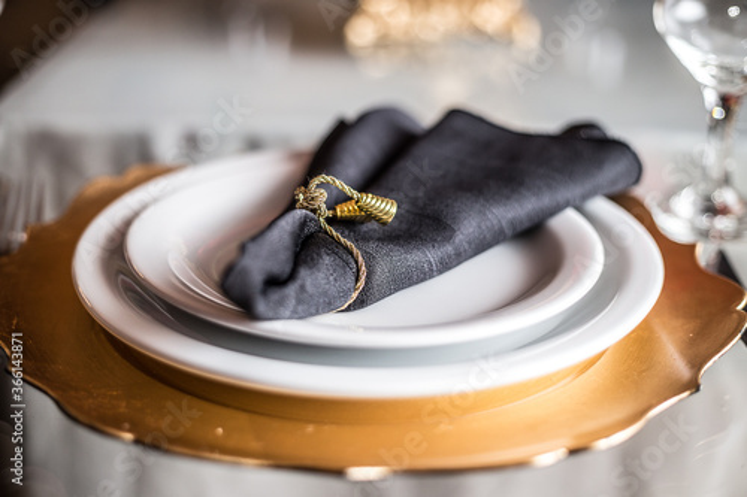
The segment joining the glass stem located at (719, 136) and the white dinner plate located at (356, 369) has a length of 33.0 cm.
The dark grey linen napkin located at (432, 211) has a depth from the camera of 59.8 cm.
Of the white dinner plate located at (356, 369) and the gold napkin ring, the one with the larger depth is the gold napkin ring.
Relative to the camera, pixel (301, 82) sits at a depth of 93.5 cm.
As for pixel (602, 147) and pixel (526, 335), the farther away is pixel (602, 147).
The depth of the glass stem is 70.7 cm.
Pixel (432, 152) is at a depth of 65.7 cm.
